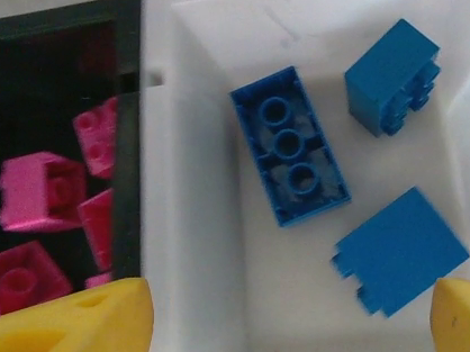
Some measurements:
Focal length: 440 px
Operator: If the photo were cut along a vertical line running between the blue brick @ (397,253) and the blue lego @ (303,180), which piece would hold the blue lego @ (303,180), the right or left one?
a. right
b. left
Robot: b.
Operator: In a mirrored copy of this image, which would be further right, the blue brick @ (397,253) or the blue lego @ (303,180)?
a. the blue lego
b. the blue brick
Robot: a.
